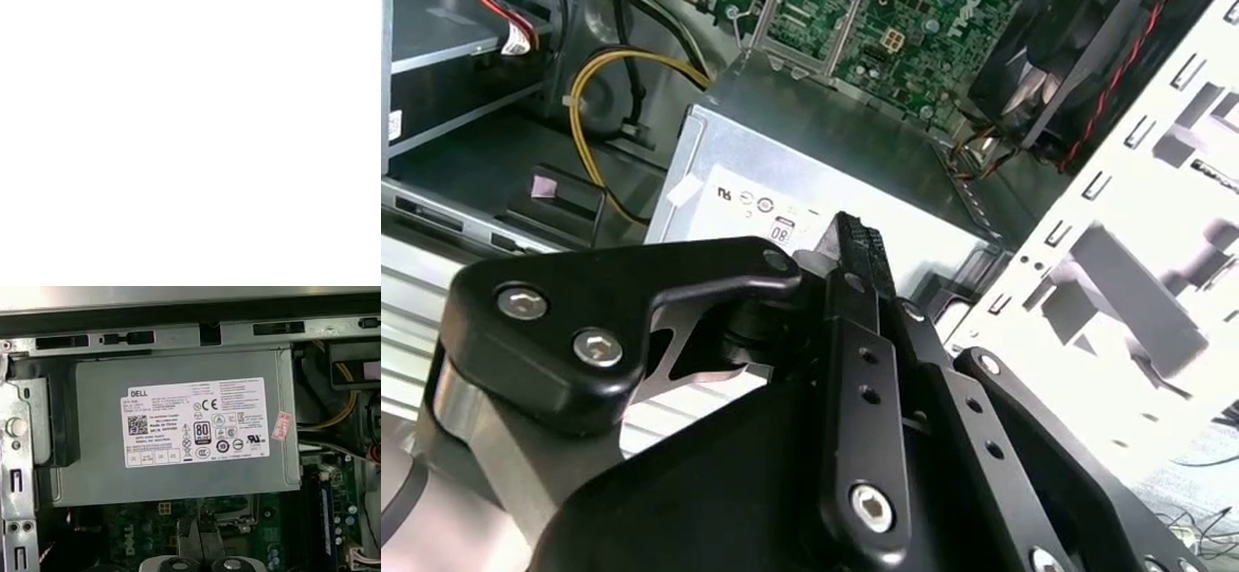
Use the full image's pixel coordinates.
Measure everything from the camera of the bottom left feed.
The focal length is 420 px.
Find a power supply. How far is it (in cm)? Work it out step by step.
Location: (185, 427)
Edge pixels: (80, 433), (291, 418)
Size in pixels = sqrt((291 - 80)^2 + (433 - 418)^2) = 212 px
Real size ≈ 11.3 cm
Distance = focal length * real size / size in pixels = 420 * 11.3 / 212 = 22.4 cm
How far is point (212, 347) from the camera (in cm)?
22.2
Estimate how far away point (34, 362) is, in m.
0.214
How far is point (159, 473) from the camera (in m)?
0.223
